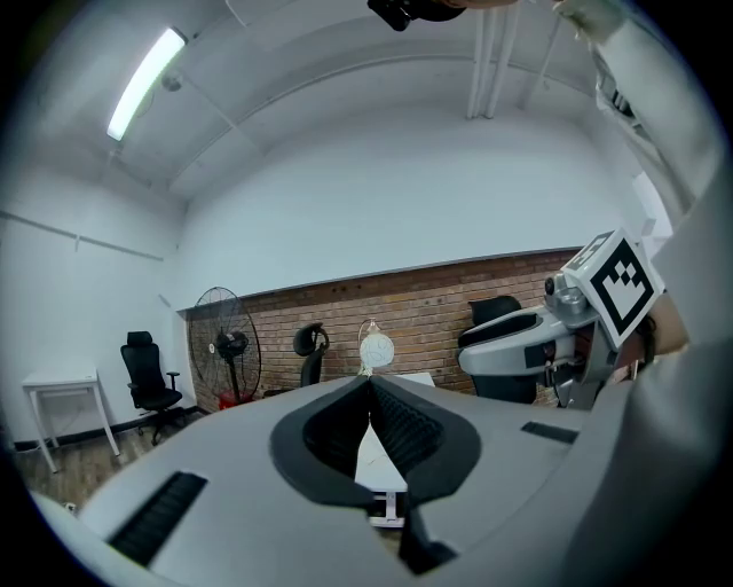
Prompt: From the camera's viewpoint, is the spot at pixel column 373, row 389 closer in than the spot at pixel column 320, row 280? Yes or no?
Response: yes

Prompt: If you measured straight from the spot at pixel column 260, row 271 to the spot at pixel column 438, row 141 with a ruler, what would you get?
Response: My estimate is 170.2 cm.

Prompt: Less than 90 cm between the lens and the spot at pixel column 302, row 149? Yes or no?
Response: no

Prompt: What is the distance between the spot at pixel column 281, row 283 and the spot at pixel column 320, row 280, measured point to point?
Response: Approximately 32.7 cm.

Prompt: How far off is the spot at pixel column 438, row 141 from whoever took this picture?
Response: The camera is 100.5 cm from the spot at pixel column 438, row 141.

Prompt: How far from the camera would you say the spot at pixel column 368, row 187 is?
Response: That's 108.5 cm.

